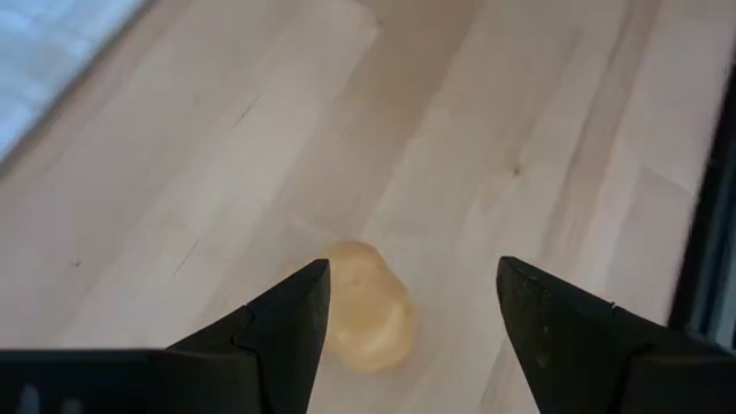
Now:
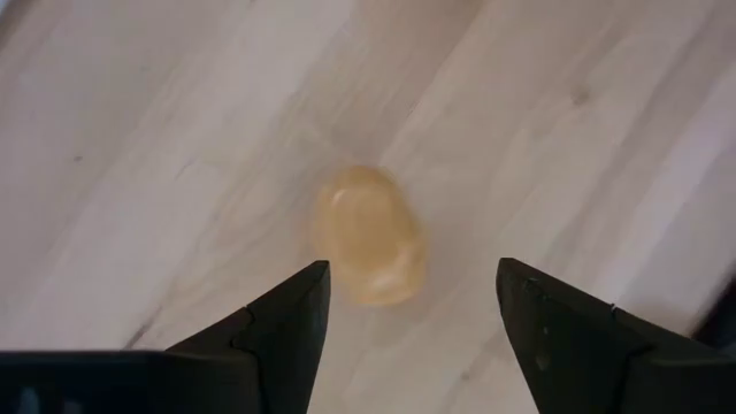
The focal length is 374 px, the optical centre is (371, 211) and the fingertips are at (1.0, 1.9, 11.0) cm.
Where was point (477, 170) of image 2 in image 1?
[444, 238]
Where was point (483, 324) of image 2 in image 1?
[476, 381]
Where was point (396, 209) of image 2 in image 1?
[383, 274]
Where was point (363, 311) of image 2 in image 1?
[361, 376]
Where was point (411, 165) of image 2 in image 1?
[387, 239]
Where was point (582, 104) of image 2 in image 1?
[518, 175]
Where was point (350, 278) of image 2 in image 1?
[346, 344]
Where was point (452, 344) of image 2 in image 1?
[450, 405]
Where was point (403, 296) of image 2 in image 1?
[397, 357]
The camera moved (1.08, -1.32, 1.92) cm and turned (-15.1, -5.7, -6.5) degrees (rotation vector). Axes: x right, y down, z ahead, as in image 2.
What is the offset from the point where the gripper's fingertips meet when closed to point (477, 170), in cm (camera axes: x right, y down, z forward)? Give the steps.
In image 1: (444, 238)
Lens distortion: small
With the camera's turn undone = (444, 238) rotated by (15.1, 5.7, 6.5) degrees = (487, 149)
Parallax in y = 149 − 170 = -21 px
Pixels from centre = 149 − 211 = -62 px
Depth = (focal length × move down − pixels from centre × move ahead) / parallax = (374 × (-1.32) − (-62) × 1.92) / (-21) = (-493.68 − (-119.04)) / (-21) = -374.64 / (-21) = 17.8 cm
Right of the camera = (x − centre x) × depth / focal length = (477 − 371) × 17.8 / 374 = 5.0 cm
Down from the camera = (y − centre y) × depth / focal length = (170 − 211) × 17.8 / 374 = -2.0 cm
Offset = (right, down, depth) − fingertips = (5.0, -2.0, 17.8) − (1.0, 1.9, 11.0) = (4.0, -3.9, 6.8) cm
Between the fingers? no
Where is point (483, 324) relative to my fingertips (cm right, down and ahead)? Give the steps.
In image 1: (476, 381)
Lens distortion: small
With the camera's turn undone = (476, 381) rotated by (15.1, 5.7, 6.5) degrees = (493, 288)
Parallax in y = 288 − 324 = -36 px
Pixels from centre = 288 − 211 = 77 px
Depth = (focal length × move down − pixels from centre × move ahead) / parallax = (374 × (-1.32) − 77 × 1.92) / (-36) = (-493.68 − 147.84) / (-36) = -641.52 / (-36) = 17.8 cm
Right of the camera = (x − centre x) × depth / focal length = (483 − 371) × 17.8 / 374 = 5.3 cm
Down from the camera = (y − centre y) × depth / focal length = (324 − 211) × 17.8 / 374 = 5.4 cm
Offset = (right, down, depth) − fingertips = (5.3, 5.4, 17.8) − (1.0, 1.9, 11.0) = (4.3, 3.5, 6.8) cm
Between the fingers? no
